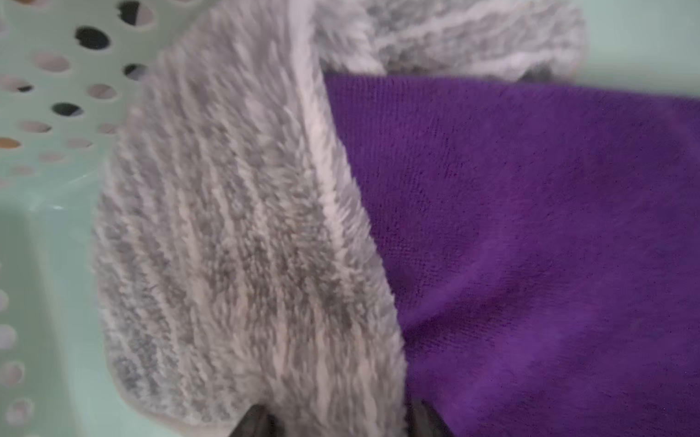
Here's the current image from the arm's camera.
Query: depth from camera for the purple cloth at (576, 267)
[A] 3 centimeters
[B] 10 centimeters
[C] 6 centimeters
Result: [B]
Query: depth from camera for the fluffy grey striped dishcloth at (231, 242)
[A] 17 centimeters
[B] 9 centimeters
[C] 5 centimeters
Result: [B]
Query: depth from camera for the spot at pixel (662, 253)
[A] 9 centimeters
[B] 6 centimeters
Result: [A]
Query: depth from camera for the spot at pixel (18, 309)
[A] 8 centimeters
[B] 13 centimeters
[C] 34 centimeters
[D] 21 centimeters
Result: [B]
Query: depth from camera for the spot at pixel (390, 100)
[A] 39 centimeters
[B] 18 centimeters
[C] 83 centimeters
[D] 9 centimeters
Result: [D]
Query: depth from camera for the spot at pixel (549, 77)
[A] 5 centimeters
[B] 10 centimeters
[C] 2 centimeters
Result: [B]
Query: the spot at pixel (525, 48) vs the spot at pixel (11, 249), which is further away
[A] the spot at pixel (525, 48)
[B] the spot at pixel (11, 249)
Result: [B]
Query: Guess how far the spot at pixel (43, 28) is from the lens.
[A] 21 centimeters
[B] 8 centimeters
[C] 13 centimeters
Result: [B]
